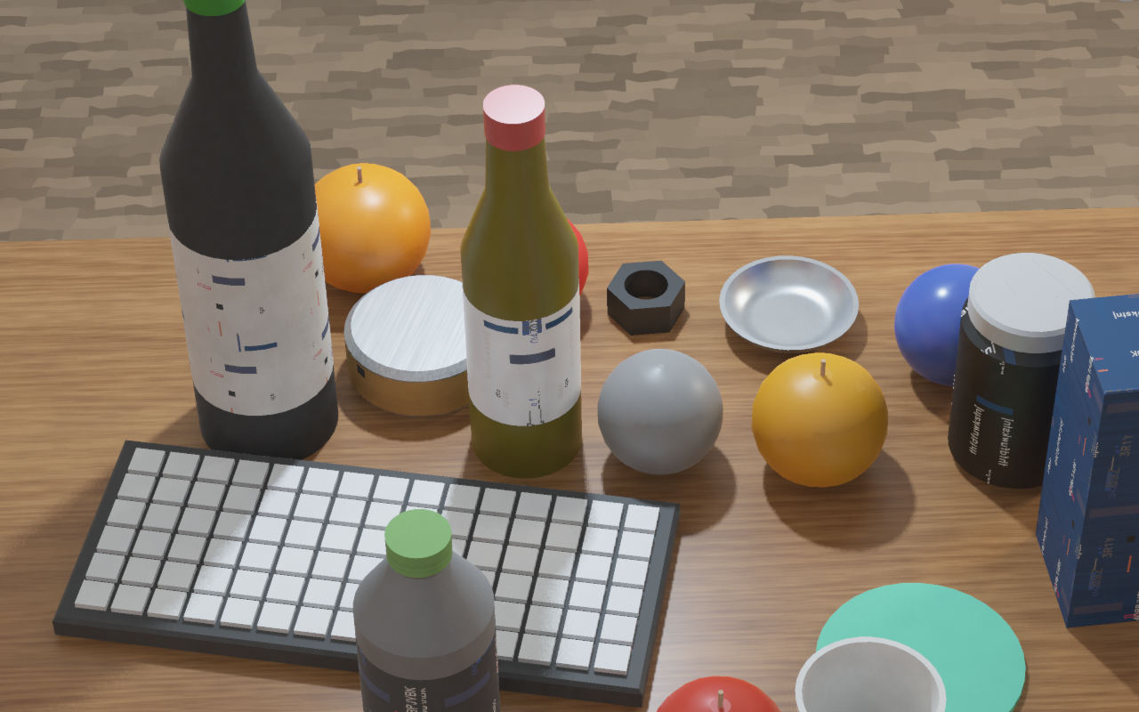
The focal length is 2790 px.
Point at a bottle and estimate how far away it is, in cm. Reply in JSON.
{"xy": [425, 625], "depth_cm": 125.5}
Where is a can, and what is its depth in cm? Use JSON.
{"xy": [409, 346], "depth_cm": 151.3}
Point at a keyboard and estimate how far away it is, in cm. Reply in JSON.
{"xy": [321, 532], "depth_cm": 144.3}
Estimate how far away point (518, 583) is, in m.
1.412
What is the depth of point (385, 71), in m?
3.010
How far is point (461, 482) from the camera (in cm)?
146.7
